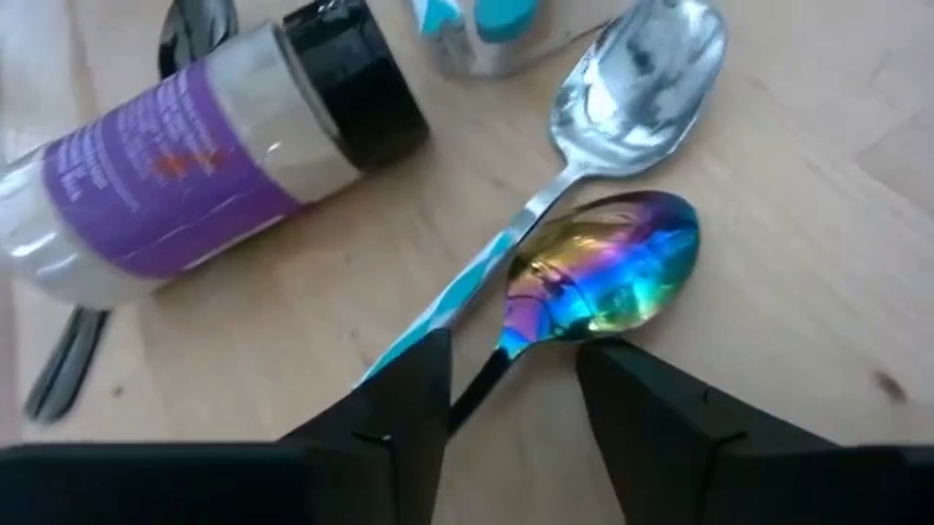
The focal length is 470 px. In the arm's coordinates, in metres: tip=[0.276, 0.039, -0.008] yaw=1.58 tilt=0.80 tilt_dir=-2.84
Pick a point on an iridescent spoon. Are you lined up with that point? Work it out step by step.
Iridescent spoon: at (599, 277)
Going straight down, the gripper lands at: (514, 344)
Error right in the image ≈ 0.021 m
Error up in the image ≈ 0.009 m
Image right, in the arm's axes = (cos(yaw), sin(yaw)) = (cos(1.58), sin(1.58)) = (-0.009, 1.000)
Image up, in the arm's axes = (-sin(yaw), cos(yaw)) = (-1.000, -0.009)
Move = error right × image right + error up × image up = 0.021 × (-0.009, 1.000) + 0.009 × (-1.000, -0.009) = (-0.009, 0.021) m
Target = tip + move = (0.276, 0.039) + (-0.009, 0.021) = (0.267, 0.060) m
Length of the move = √((-0.009)² + 0.021²) = 0.023 m
Lined up (within 0.02 m)? 0.023 ≥ 0.02, so no
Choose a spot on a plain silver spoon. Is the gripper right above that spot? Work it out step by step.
Plain silver spoon: at (635, 73)
Going straight down, the gripper lands at: (514, 344)
Error right in the image ≈ 0.035 m
Error up in the image ≈ 0.062 m
Image right, in the arm's axes = (cos(yaw), sin(yaw)) = (cos(1.58), sin(1.58)) = (-0.009, 1.000)
Image up, in the arm's axes = (-sin(yaw), cos(yaw)) = (-1.000, -0.009)
Move = error right × image right + error up × image up = 0.035 × (-0.009, 1.000) + 0.062 × (-1.000, -0.009) = (-0.062, 0.034) m
Target = tip + move = (0.276, 0.039) + (-0.062, 0.034) = (0.214, 0.073) m
Length of the move = √((-0.062)² + 0.034²) = 0.071 m
Lined up (within 0.02 m)? 0.071 ≥ 0.02, so no
